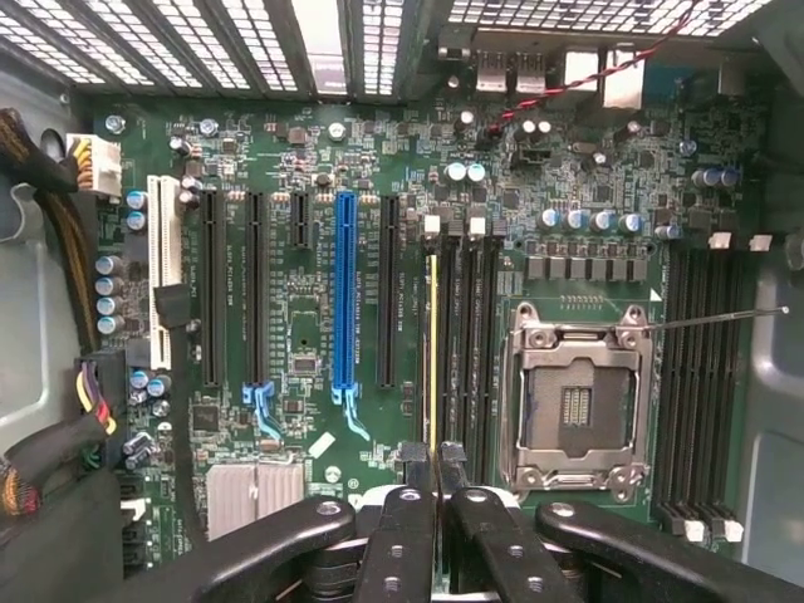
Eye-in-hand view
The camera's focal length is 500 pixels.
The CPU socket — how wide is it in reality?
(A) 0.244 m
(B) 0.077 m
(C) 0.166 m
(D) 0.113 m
B
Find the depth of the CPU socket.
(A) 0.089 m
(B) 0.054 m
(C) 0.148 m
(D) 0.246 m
D
